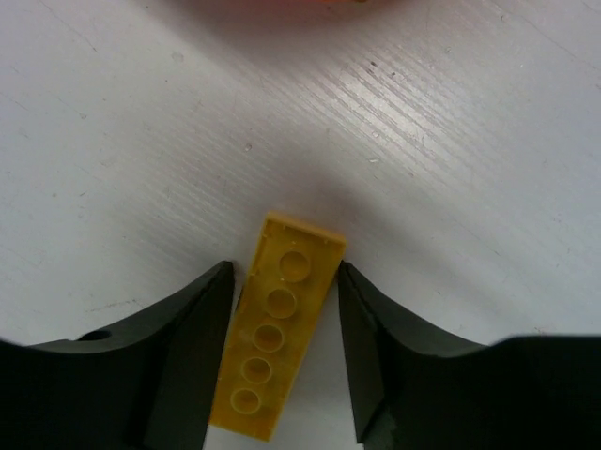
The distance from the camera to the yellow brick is 13.9 cm.
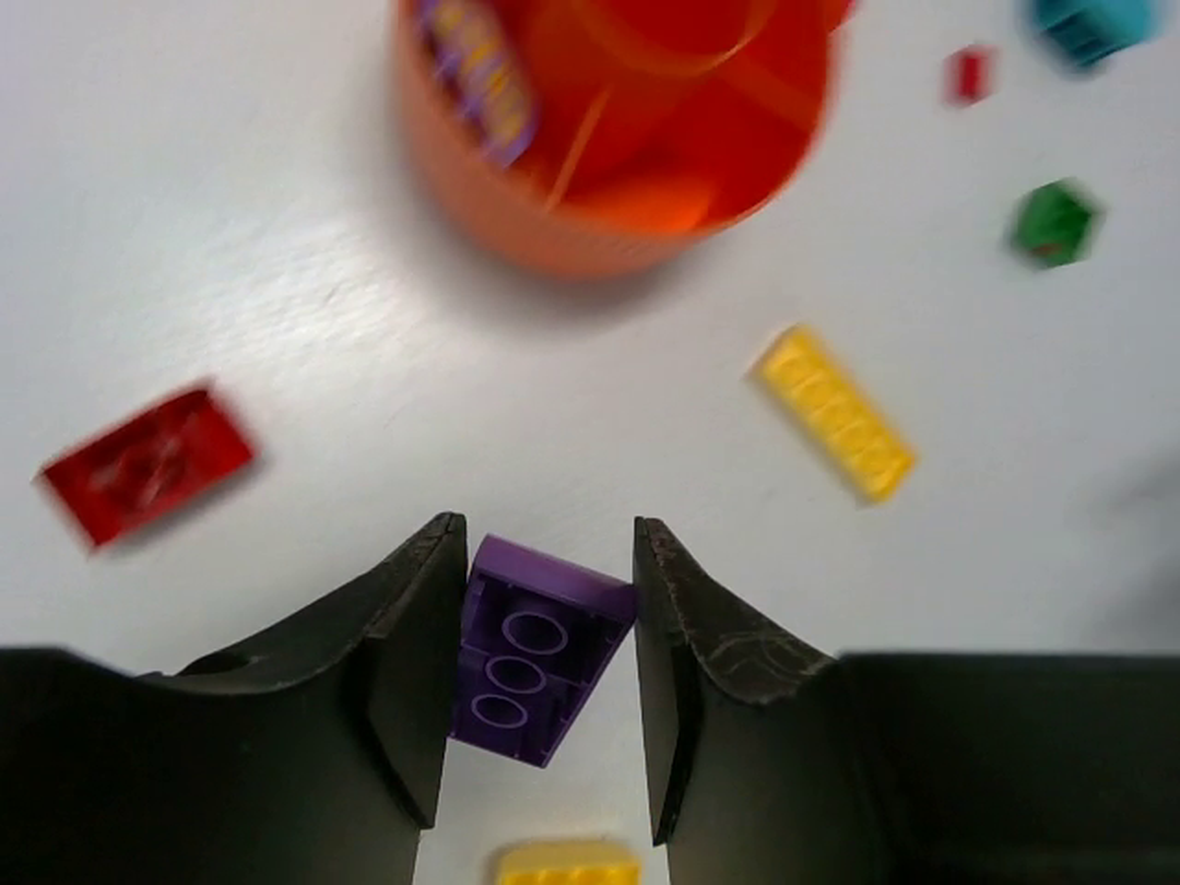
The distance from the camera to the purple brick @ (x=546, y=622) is 14.9 cm.
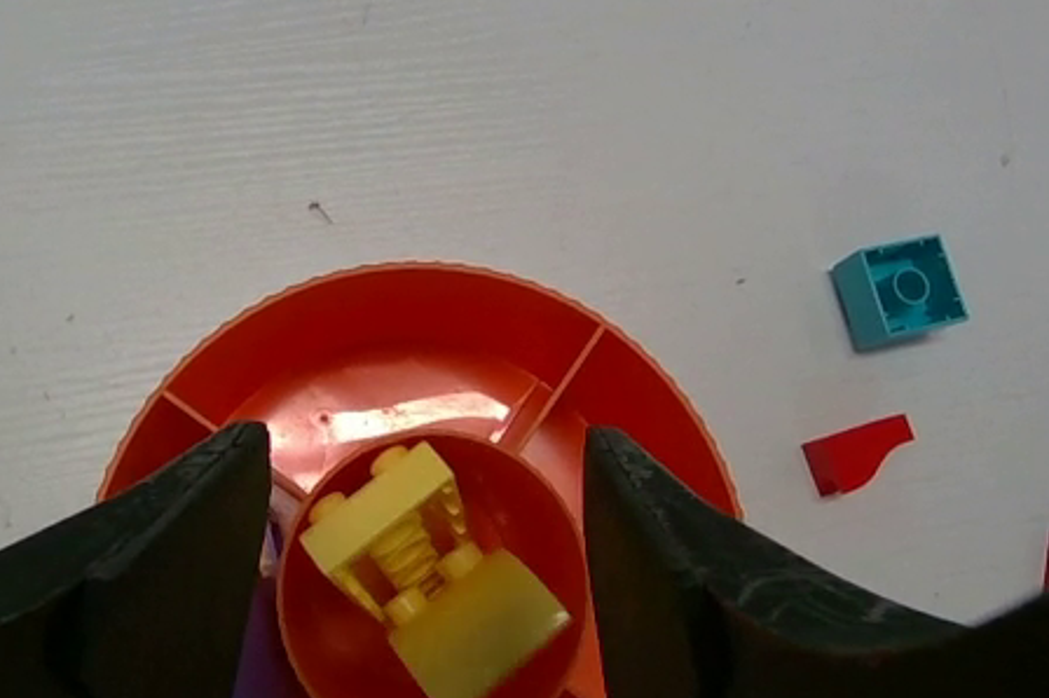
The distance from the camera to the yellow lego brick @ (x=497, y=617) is 19.2 cm.
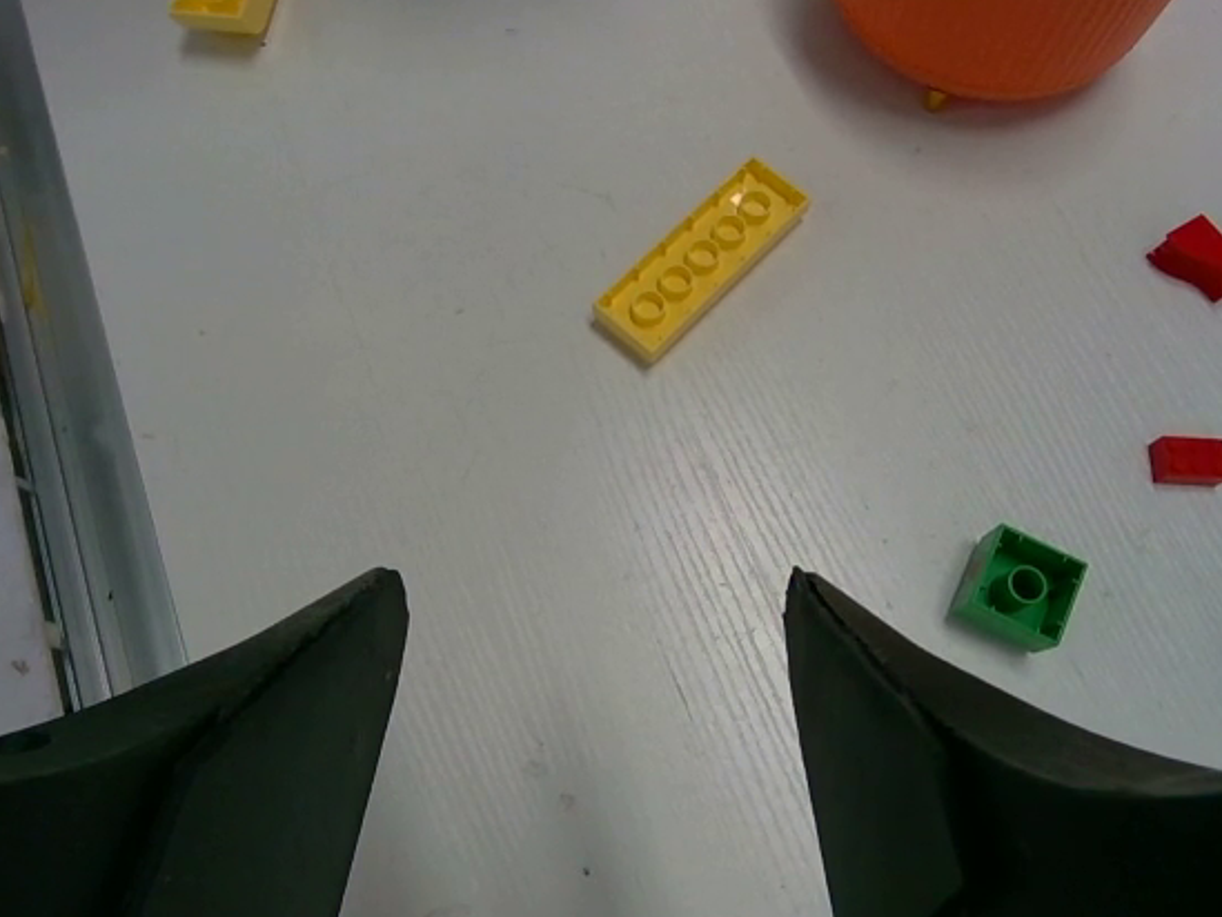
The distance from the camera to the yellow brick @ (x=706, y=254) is 34.9 cm.
